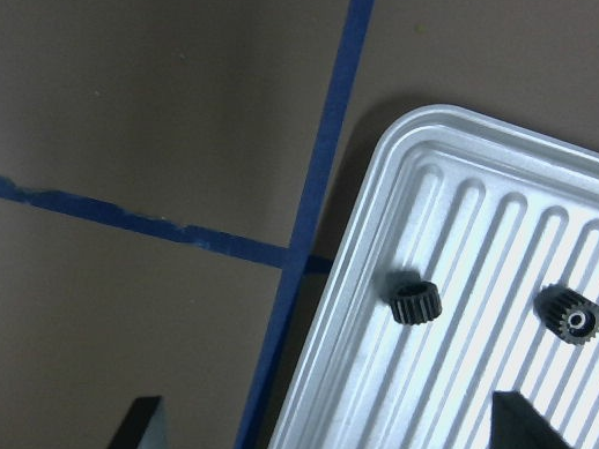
What is the distance between the camera and the surface at column 182, row 301, in cm? 24.8 cm
Quick check: how far is the surface at column 86, row 201 from the surface at column 108, row 116, in cm? 4.0 cm
If you stretched a string from the surface at column 570, row 351 straight to the surface at column 472, row 20, how long would it be, in cm? 15.8 cm
How far away does the surface at column 108, row 116 sit from the point where this was shot, in cm? 23.2 cm
What's the range from the camera to the surface at column 538, row 285, in cm? 24.9 cm
How far from the camera would you say the surface at column 570, row 351 is, in cm? 25.5 cm
